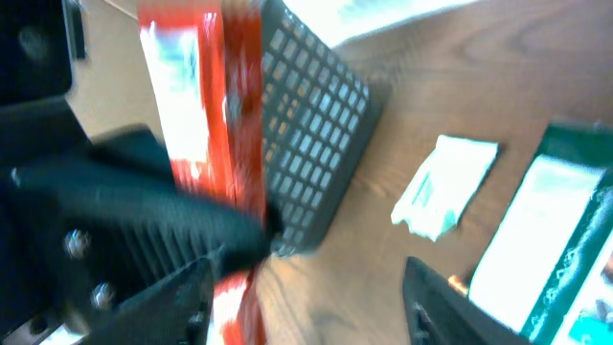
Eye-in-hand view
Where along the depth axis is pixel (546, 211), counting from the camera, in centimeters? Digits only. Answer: 26.4
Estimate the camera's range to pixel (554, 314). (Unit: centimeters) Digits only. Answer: 23.8
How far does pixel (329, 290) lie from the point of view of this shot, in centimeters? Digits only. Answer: 49.0
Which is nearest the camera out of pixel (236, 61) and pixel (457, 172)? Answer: pixel (236, 61)
